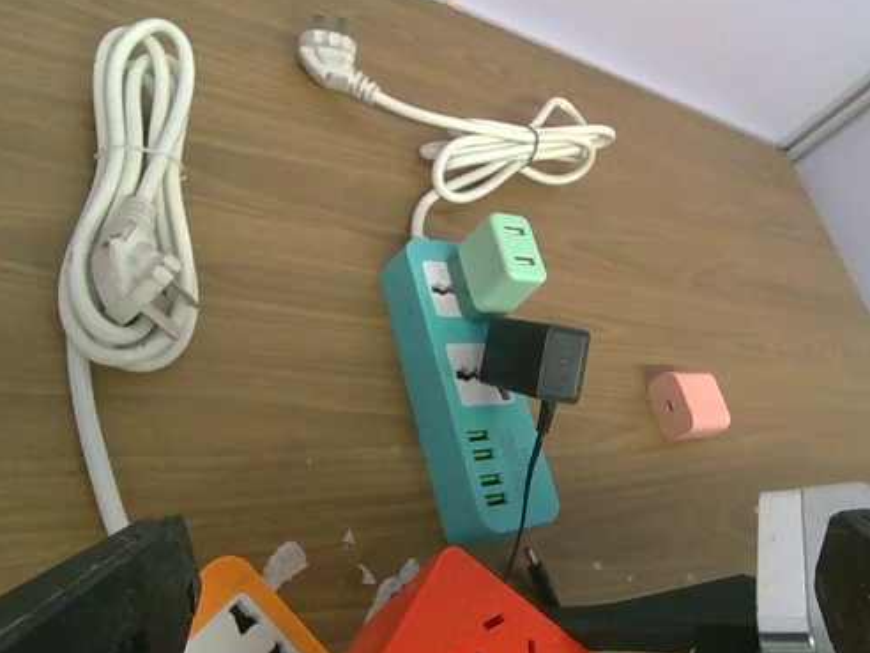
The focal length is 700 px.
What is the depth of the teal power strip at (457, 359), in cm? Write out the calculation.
Real size ≈ 15.7 cm
Edges: (427, 240), (503, 534)
Size in pixels = sqrt((503 - 427)^2 + (534 - 240)^2) = 304 px
Distance = focal length * real size / size in pixels = 700 * 15.7 / 304 = 36.2 cm
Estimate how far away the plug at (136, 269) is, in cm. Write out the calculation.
Real size ≈ 4.8 cm
Edges: (115, 216), (159, 327)
Size in pixels = sqrt((159 - 115)^2 + (327 - 216)^2) = 119 px
Distance = focal length * real size / size in pixels = 700 * 4.8 / 119 = 28.2 cm
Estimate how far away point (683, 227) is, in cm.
61.8
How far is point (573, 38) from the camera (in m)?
0.663
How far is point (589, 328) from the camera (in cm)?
47.0
